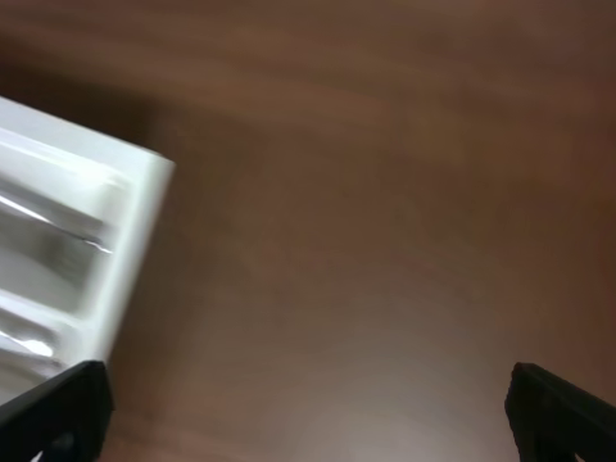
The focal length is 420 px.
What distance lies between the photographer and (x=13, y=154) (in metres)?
0.302

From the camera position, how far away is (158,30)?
0.305 meters

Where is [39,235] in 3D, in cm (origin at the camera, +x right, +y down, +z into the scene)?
(-19.9, 0.3, 30.4)

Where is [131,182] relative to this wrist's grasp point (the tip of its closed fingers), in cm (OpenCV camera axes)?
(-11.0, -6.5, 16.6)

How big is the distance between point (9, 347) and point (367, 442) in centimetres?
28.0

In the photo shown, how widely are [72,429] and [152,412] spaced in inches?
10.41

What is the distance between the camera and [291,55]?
30.5cm

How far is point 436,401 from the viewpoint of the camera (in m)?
0.314

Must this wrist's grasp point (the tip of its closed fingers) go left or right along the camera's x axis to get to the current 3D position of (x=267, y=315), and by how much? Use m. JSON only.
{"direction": "left", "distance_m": 0.029}

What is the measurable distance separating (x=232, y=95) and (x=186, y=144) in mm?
50

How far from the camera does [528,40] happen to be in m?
0.304

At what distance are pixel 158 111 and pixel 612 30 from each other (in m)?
0.339

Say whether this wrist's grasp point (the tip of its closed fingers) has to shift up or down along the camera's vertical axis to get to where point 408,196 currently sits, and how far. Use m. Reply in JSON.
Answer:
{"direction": "up", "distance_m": 0.060}

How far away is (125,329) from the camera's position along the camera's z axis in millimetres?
312

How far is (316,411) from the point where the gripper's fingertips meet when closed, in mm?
242

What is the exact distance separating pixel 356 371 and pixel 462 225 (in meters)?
0.135

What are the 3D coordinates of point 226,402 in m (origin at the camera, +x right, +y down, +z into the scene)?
(-0.062, 0.130, 0.314)

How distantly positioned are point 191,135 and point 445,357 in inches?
9.92

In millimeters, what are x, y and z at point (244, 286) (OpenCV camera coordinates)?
(-47, 42, 311)

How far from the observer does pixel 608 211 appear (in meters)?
0.309

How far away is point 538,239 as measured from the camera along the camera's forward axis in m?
0.310

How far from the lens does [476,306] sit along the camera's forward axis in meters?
0.312
